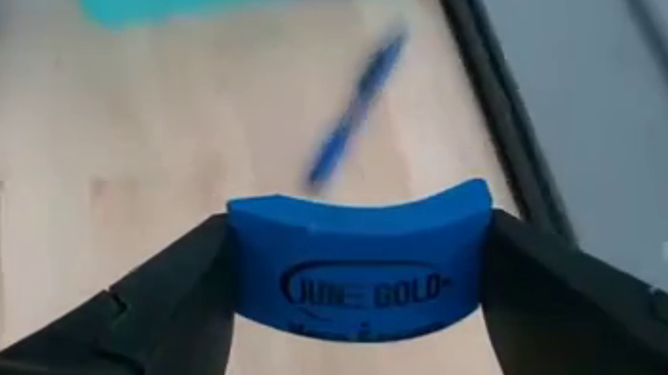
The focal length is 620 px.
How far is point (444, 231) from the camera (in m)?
0.094
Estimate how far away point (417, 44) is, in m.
0.426
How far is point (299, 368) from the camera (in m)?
0.326
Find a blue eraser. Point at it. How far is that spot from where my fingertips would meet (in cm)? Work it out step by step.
Where the fingertips would meet: at (353, 234), depth ≈ 10.9 cm
Blue eraser: at (360, 267), depth ≈ 9.4 cm
Forward = object depth - fingertip depth = 9.4 - 10.9 = -1.5 cm
Right of the fingertips ≈ 0.0 cm
Down from the fingertips ≈ 0.2 cm
Straight-line distance = √(forward² + right² + down²) = √((-1.5)² + 0.0² + 0.2²) = 1.5 cm
